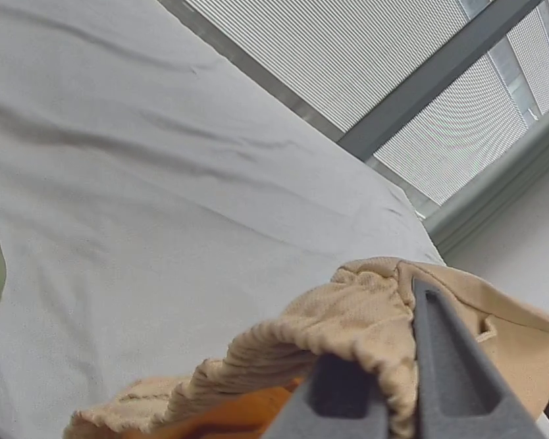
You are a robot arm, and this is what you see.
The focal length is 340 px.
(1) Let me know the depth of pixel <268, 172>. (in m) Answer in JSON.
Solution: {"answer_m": 0.814}
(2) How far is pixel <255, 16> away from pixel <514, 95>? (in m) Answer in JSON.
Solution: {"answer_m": 1.389}
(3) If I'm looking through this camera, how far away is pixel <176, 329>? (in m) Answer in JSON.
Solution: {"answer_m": 0.423}
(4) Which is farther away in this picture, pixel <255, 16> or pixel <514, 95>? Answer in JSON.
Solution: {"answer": "pixel <514, 95>"}
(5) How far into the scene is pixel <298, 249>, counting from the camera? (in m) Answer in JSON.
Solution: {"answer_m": 0.706}
